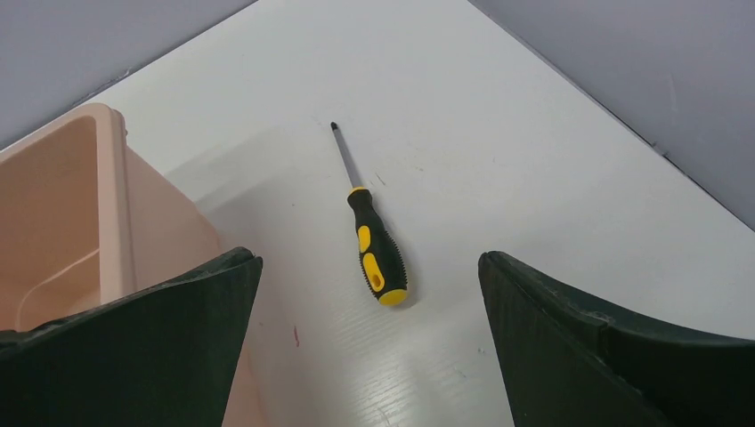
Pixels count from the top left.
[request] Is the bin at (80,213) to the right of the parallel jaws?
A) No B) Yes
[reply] A
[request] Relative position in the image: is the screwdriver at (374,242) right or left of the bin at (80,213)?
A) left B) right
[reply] B
